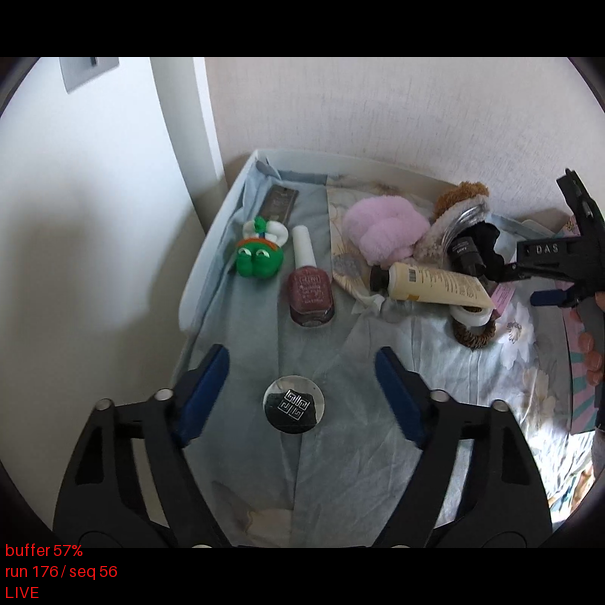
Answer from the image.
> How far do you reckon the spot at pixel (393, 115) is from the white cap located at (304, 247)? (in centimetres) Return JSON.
{"estimate_cm": 16.7}
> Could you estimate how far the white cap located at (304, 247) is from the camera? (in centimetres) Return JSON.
{"estimate_cm": 19.6}
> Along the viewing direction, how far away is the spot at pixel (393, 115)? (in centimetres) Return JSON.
{"estimate_cm": 16.6}
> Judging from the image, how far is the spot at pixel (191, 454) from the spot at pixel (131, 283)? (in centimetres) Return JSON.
{"estimate_cm": 14.0}
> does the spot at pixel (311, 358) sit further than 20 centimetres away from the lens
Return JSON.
{"estimate": false}
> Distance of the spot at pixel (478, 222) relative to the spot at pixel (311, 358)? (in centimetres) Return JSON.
{"estimate_cm": 22.2}
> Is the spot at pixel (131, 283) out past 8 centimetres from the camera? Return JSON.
{"estimate": true}
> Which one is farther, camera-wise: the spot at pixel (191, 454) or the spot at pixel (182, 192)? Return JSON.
{"estimate": "spot at pixel (182, 192)"}
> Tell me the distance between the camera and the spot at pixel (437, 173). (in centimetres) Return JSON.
{"estimate_cm": 20.8}
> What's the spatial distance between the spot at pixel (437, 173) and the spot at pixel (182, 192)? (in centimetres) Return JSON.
{"estimate_cm": 28.1}
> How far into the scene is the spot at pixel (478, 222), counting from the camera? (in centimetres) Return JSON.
{"estimate_cm": 18.7}
